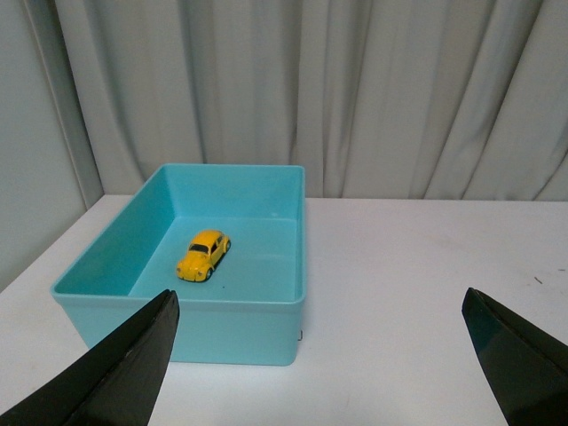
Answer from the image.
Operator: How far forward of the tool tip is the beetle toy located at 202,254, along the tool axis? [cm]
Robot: Estimated 30.7 centimetres.
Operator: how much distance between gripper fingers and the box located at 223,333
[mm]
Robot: It's 269 millimetres.
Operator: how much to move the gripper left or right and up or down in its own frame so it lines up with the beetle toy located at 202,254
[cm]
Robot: Go 11.6 centimetres left and 20.8 centimetres down.
